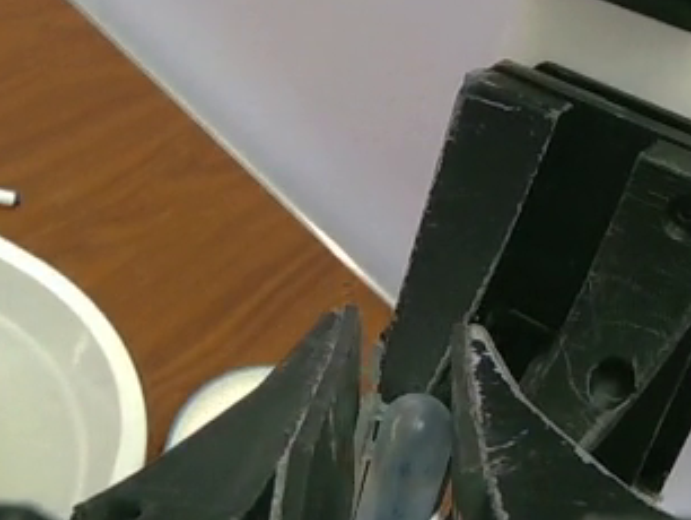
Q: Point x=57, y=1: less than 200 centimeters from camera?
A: yep
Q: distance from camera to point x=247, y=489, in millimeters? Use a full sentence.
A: Point x=247, y=489 lies at roughly 83 millimeters from the camera.
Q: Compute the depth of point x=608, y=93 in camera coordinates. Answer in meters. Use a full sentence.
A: In camera coordinates, point x=608, y=93 has a depth of 0.169 meters.
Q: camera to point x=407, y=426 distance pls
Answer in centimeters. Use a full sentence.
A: Point x=407, y=426 appears at a camera distance of 16.1 centimeters.
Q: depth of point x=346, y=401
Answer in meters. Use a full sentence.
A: Point x=346, y=401 appears at a camera distance of 0.138 meters.
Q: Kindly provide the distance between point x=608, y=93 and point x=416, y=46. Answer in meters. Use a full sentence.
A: The actual distance between point x=608, y=93 and point x=416, y=46 is close to 0.616 meters.
